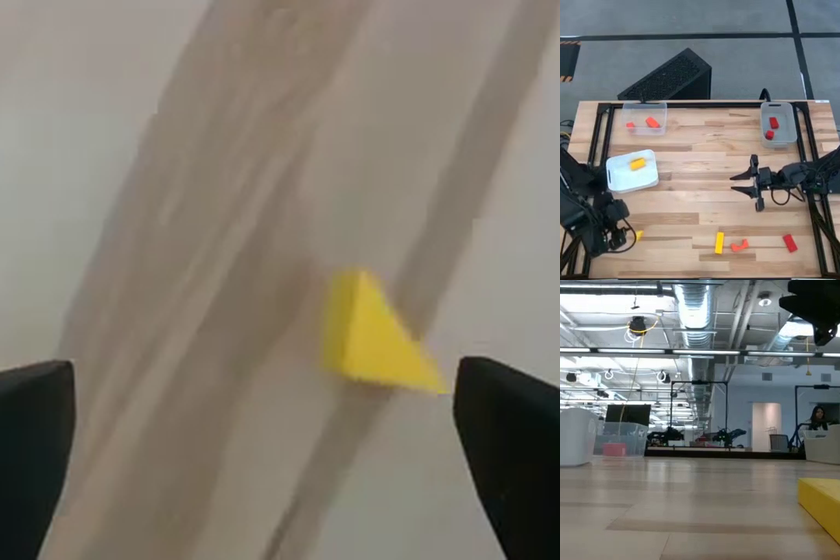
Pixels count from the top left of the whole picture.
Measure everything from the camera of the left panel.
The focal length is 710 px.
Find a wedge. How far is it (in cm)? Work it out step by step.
Position in the image: (381, 333)
Opposite edges: (335, 371), (403, 324)
Span in pixels = √((403 − 335)² + (371 − 324)²) = 83 px
Real span ≈ 2.3 cm
Depth = focal length × real span ÷ span in pixels = 710 × 2.3 ÷ 83 = 19.7 cm
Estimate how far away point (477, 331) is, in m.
0.23
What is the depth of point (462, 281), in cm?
22.6
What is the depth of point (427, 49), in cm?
22.9
